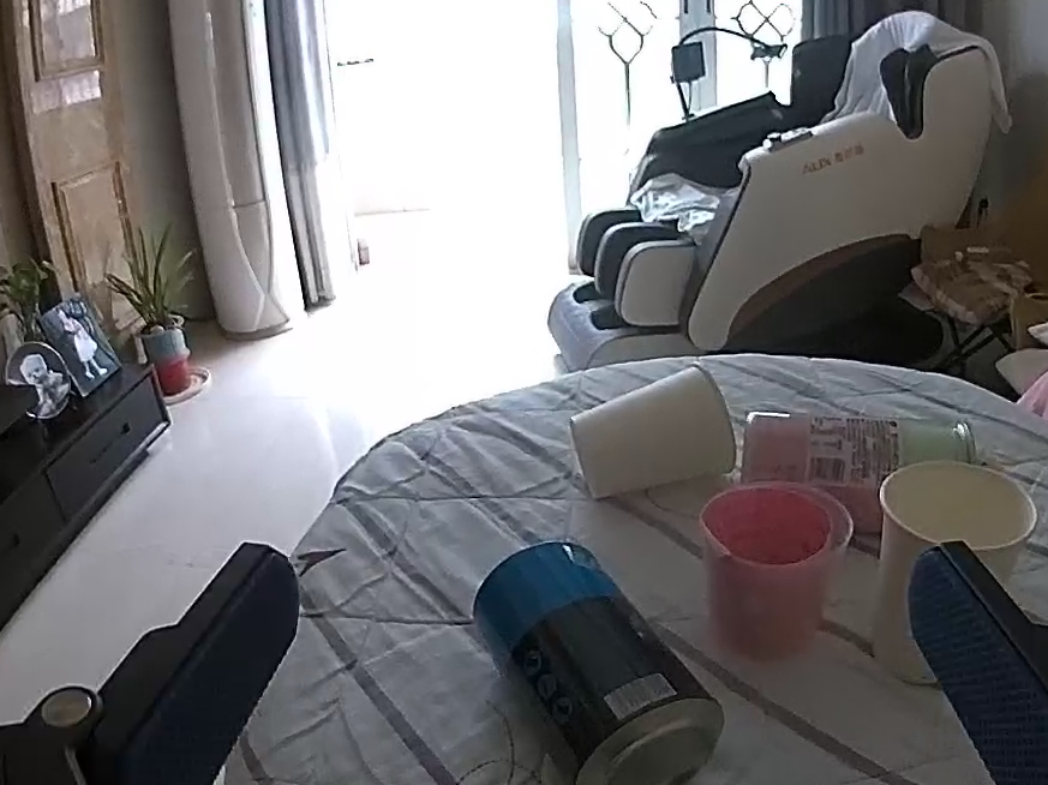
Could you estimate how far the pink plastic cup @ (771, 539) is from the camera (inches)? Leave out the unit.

13.7

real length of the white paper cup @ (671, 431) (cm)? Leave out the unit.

9.2

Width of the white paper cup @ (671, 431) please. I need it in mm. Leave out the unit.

60

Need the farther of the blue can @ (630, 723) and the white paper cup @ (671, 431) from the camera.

white paper cup

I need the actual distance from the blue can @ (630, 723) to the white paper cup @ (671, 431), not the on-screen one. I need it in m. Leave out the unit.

0.217

